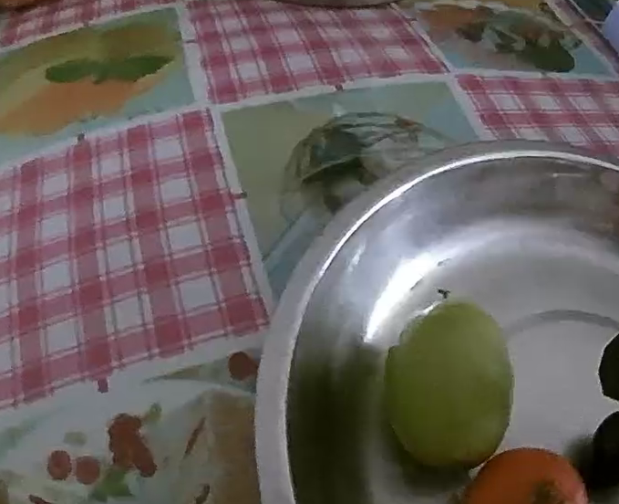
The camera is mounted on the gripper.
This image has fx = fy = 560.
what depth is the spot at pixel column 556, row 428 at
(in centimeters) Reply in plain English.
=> The estimated depth of the spot at pixel column 556, row 428 from the camera is 17.4 cm.
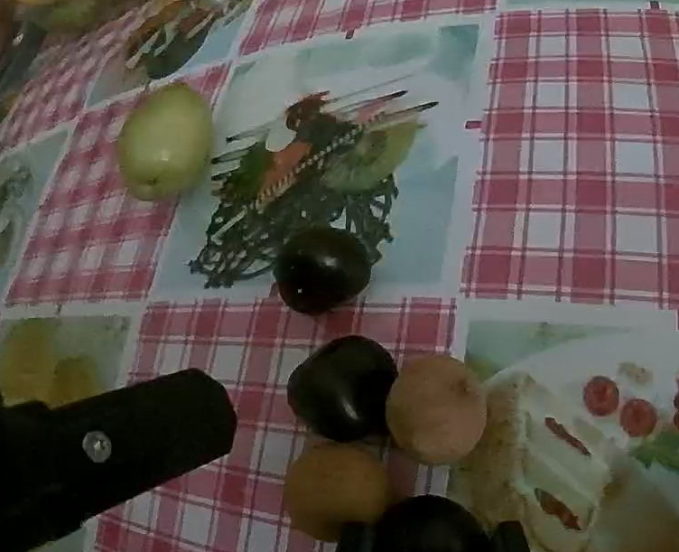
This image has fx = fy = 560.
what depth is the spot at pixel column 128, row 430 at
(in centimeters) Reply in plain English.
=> The estimated depth of the spot at pixel column 128, row 430 from the camera is 8.8 cm.
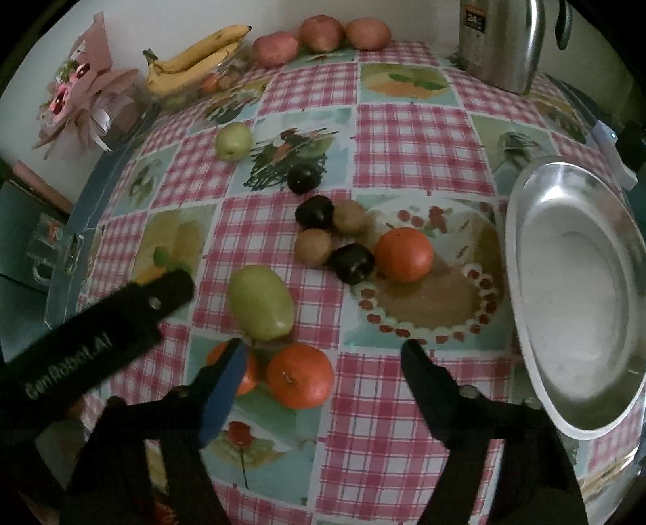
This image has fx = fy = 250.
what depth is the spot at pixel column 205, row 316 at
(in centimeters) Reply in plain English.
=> The estimated depth of the spot at pixel column 205, row 316 from the camera is 18.5 cm.
